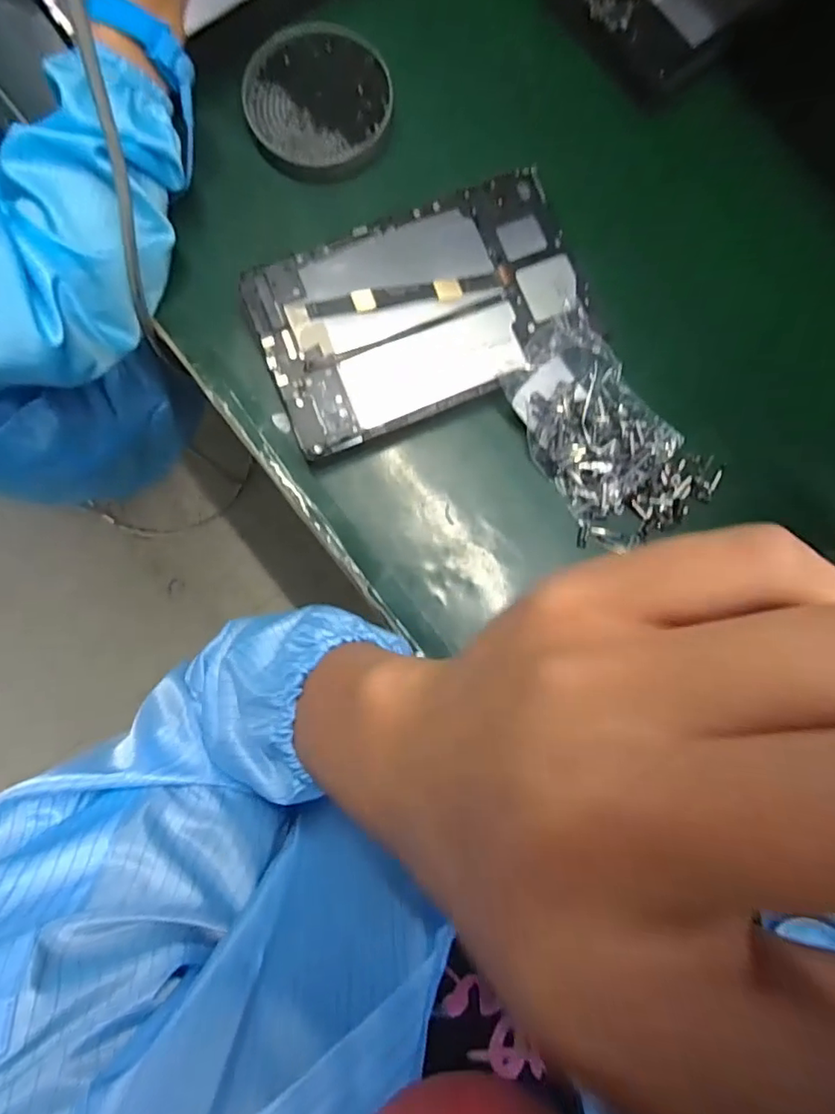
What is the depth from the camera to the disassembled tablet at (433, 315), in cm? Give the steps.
Edges: (269, 372), (570, 256)
True size across the line of sight ≈ 24.1 cm
Apparent size = sqrt((570 - 269)^2 + (372 - 256)^2) = 323 px
Focal length ≈ 560 px
Depth = focal length * true size / apparent size = 560 * 24.1 / 323 = 41.8 cm
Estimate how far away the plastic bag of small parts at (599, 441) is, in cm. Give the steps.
Edges: (523, 347), (679, 526)
True size across the line of sight ≈ 17.5 cm
Apparent size = sqrt((679 - 523)^2 + (526 - 347)^2) = 237 px
Depth = focal length * true size / apparent size = 560 * 17.5 / 237 = 41.4 cm
